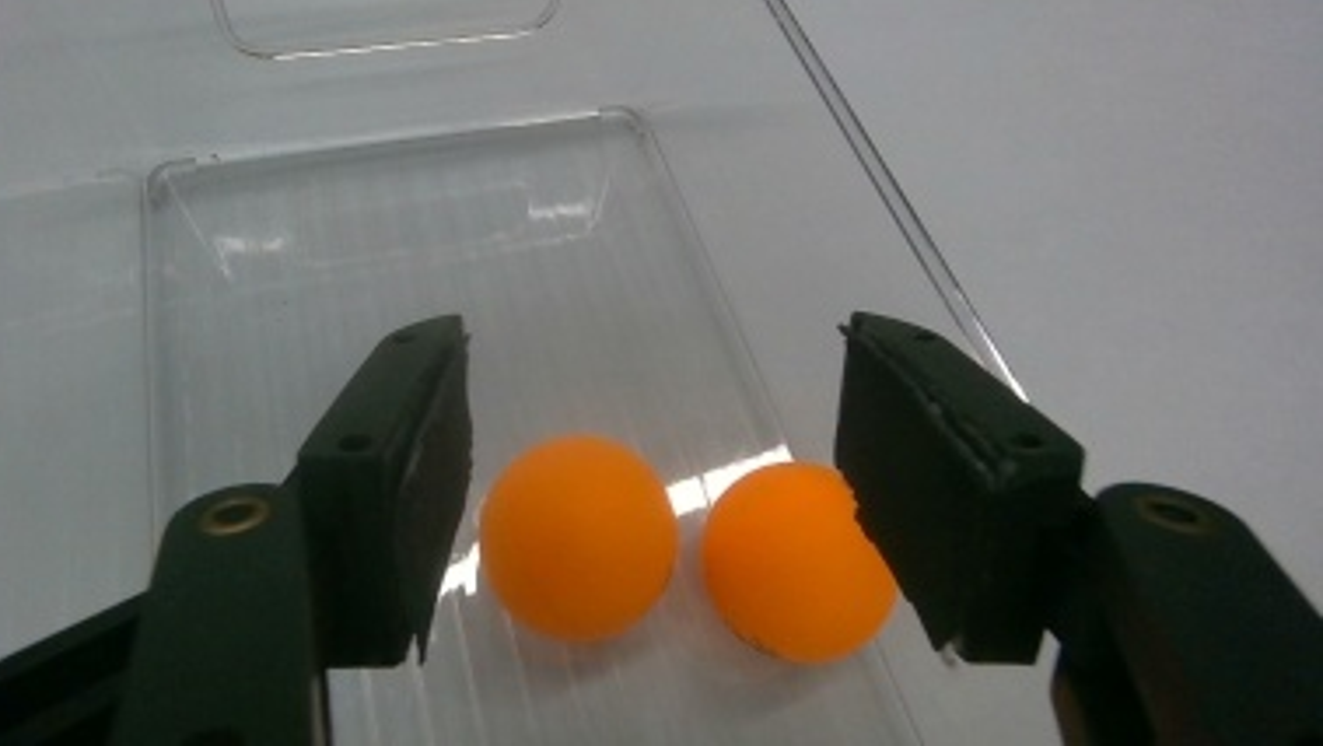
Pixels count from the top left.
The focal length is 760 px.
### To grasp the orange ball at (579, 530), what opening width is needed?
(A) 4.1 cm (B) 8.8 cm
(A) 4.1 cm

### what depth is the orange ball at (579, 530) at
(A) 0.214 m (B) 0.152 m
(B) 0.152 m

